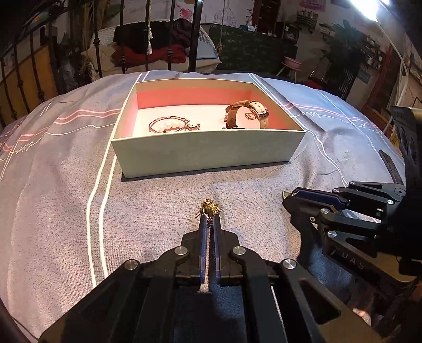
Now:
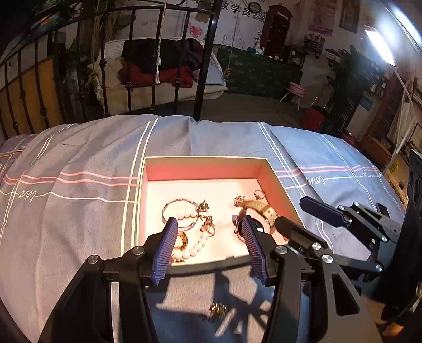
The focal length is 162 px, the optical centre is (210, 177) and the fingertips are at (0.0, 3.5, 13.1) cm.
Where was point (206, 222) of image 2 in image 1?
[193, 129]
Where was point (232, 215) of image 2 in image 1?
[221, 126]
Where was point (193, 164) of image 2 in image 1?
[182, 87]
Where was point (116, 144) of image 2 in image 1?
[110, 89]
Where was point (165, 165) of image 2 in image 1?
[154, 89]
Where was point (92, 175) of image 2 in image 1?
[86, 111]
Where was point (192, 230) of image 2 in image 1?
[177, 132]
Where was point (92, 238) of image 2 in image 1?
[78, 151]
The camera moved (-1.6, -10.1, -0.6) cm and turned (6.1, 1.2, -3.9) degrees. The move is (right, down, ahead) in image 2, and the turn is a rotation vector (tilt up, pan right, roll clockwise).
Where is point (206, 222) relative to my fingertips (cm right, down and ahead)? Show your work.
In image 1: (193, 129)
Lens distortion: small
With the camera's turn undone = (193, 129) rotated by (-6.1, -1.2, 3.9) degrees = (193, 146)
Shift in y = 146 − 222 = -76 px
Pixels from centre = 146 − 177 = -31 px
Depth = (focal length × move down − pixels from centre × move ahead) ÷ shift = (162 × (-10.1) − (-31) × (-0.6)) ÷ (-76) = (-1636.2 − 18.6) ÷ (-76) = -1654.8 ÷ (-76) = 21.8 cm
Right of the camera = (x − centre x) × depth ÷ focal length = (206 − 210) × 21.8 ÷ 162 = -0.5 cm
Down from the camera = (y − centre y) × depth ÷ focal length = (222 − 177) × 21.8 ÷ 162 = 6.1 cm
From the fingertips = (right, down, depth) − fingertips = (-0.5, 6.1, 21.8) − (0.0, 3.5, 13.1) = (-0.5, 2.6, 8.7) cm
Would the fingertips close on that exact spot? no
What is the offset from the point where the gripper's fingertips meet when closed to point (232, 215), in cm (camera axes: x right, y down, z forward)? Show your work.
In image 1: (221, 126)
Lens distortion: small
With the camera's turn undone = (221, 126) rotated by (-6.1, -1.2, 3.9) degrees = (220, 145)
Shift in y = 145 − 215 = -70 px
Pixels from centre = 145 − 177 = -32 px
Depth = (focal length × move down − pixels from centre × move ahead) ÷ shift = (162 × (-10.1) − (-32) × (-0.6)) ÷ (-70) = (-1636.2 − 19.2) ÷ (-70) = -1655.4 ÷ (-70) = 23.6 cm
Right of the camera = (x − centre x) × depth ÷ focal length = (232 − 210) × 23.6 ÷ 162 = 3.2 cm
Down from the camera = (y − centre y) × depth ÷ focal length = (215 − 177) × 23.6 ÷ 162 = 5.5 cm
From the fingertips = (right, down, depth) − fingertips = (3.2, 5.5, 23.6) − (0.0, 3.5, 13.1) = (3.2, 2.0, 10.5) cm
Would the fingertips close on that exact spot? no
